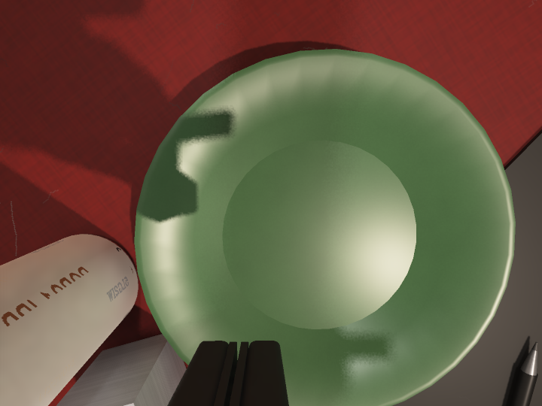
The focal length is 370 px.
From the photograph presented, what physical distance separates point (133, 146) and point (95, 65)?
1.70 inches

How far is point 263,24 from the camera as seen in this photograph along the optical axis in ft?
0.59

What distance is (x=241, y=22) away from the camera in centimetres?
17.9

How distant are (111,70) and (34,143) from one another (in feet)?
0.18

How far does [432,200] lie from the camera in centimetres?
18.0

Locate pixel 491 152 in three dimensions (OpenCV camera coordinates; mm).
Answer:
(97, -23, 162)

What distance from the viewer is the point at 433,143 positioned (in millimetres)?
170

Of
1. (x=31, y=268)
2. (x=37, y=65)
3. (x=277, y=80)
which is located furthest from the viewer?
(x=37, y=65)

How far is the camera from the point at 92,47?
0.18m

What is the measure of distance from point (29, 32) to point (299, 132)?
0.462 ft

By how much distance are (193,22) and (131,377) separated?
0.17 meters

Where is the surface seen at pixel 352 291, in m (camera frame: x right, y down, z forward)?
(0.043, 0.046, 0.192)

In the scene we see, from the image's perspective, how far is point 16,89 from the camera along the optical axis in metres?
0.18

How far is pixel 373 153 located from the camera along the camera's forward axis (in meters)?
0.18

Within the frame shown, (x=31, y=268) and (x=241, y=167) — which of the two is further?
(x=241, y=167)

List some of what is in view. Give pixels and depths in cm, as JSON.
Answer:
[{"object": "can", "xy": [59, 313], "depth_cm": 12.8}, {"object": "plate", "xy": [328, 225], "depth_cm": 18.6}]

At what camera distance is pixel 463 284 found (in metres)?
0.18

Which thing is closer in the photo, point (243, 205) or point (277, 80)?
point (277, 80)
